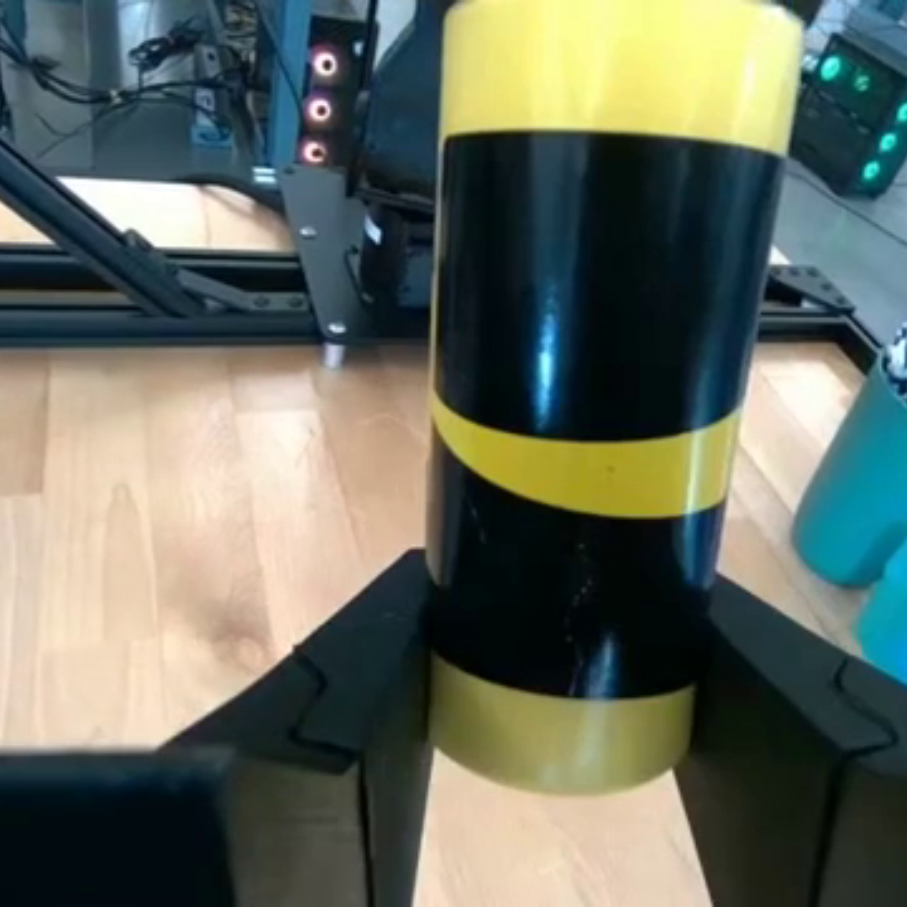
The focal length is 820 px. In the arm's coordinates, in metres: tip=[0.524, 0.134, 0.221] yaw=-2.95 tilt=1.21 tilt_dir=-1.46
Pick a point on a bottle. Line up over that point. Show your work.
Bottle: pixel (603, 379)
Spot straight below the gripper: (553, 588)
Gap right in the image ≈ -0.007 m, after correcting for the viewing angle (in raw pixels, the point is right of the landing spot)
Gap up in the image ≈ -0.009 m, after correcting for the viewing angle (in raw pixels, the point is above the landing spot)
Image right, in the arm's axes = (cos(yaw), sin(yaw)) = (cos(-2.95), sin(-2.95)) = (-0.982, -0.190)
Image up, in the arm's axes = (-sin(yaw), cos(yaw)) = (0.190, -0.982)
Move = gap right × image right + gap up × image up = -0.007 × (-0.982, -0.190) + (-0.009) × (0.190, -0.982) = (0.005, 0.010) m
Target = tip + move = (0.524, 0.134) + (0.005, 0.010) = (0.529, 0.144) m
Length of the move = √(0.005² + 0.010²) = 0.011 m
Already lined up (within 0.02 m)? 0.011 < 0.02, so yes
